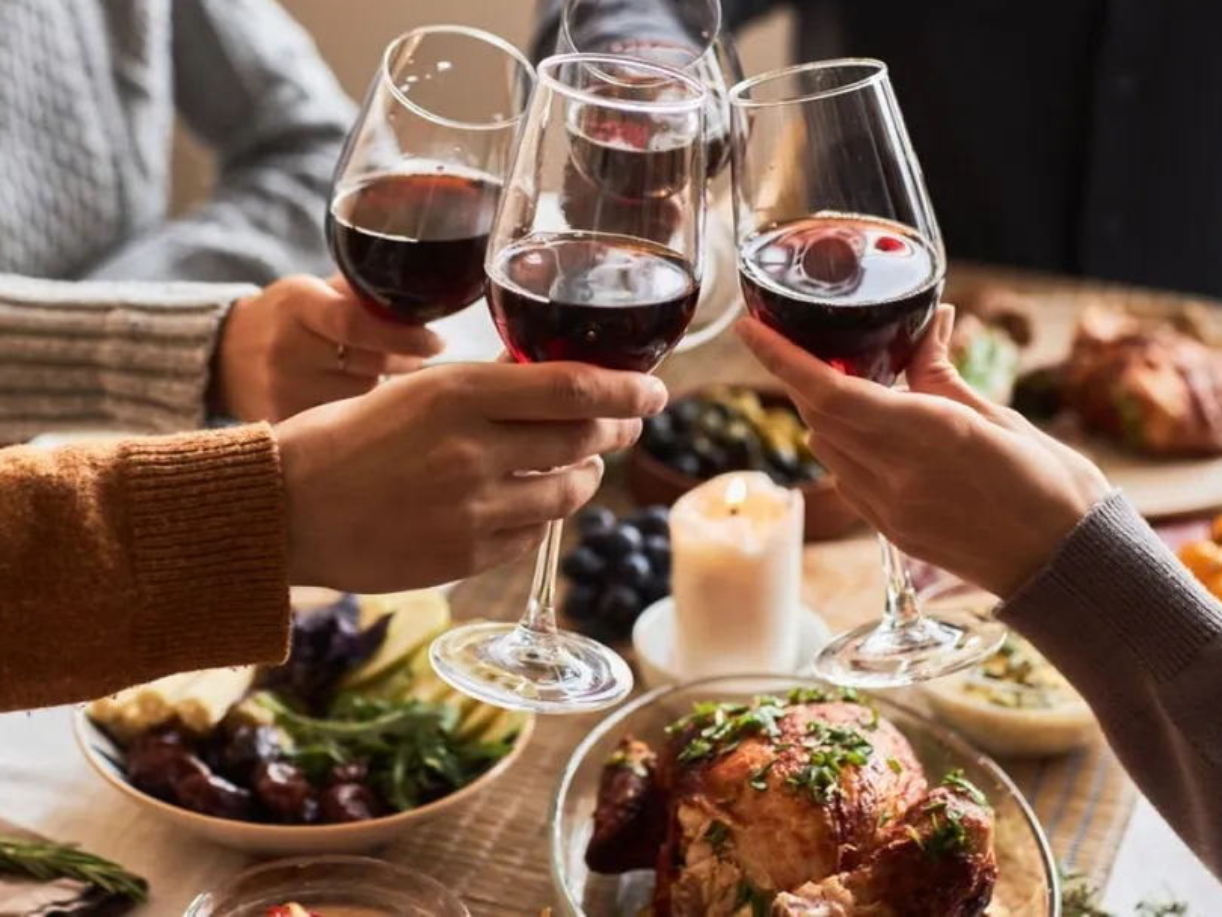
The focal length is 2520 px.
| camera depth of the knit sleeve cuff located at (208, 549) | 0.94 meters |
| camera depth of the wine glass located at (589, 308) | 0.90 meters |
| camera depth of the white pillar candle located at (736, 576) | 1.18 meters |
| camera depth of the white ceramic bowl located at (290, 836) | 1.06 meters |
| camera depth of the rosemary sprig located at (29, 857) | 1.06 meters |
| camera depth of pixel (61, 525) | 0.94 meters |
